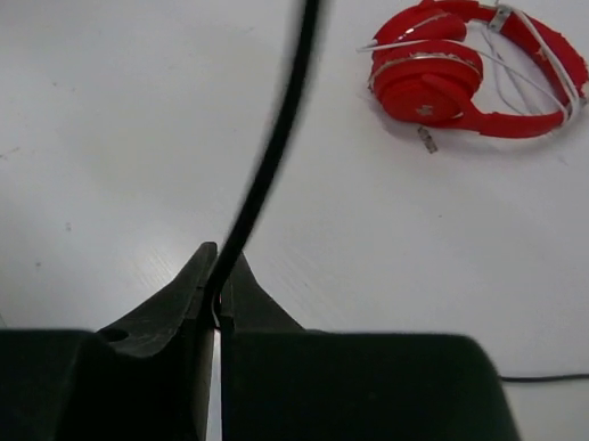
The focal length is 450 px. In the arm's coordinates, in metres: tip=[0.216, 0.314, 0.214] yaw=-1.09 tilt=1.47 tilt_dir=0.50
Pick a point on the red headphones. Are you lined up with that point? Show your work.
Red headphones: pixel (424, 81)
Going straight down, the gripper lands at: (262, 384)
Offset right in the image ≈ 0.142 m
Offset up in the image ≈ 0.217 m
Image right, in the arm's axes = (cos(yaw), sin(yaw)) = (cos(-1.09), sin(-1.09)) = (0.462, -0.887)
Image up, in the arm's axes = (-sin(yaw), cos(yaw)) = (0.887, 0.462)
Move = offset right · image right + offset up · image up = 0.142 · (0.462, -0.887) + 0.217 · (0.887, 0.462) = (0.258, -0.026) m
New position = tip + move = (0.216, 0.314) + (0.258, -0.026) = (0.474, 0.288) m
Distance to move = √(0.258² + (-0.026)²) = 0.259 m
Lined up (within 0.02 m)? 0.259 ≥ 0.02, so no
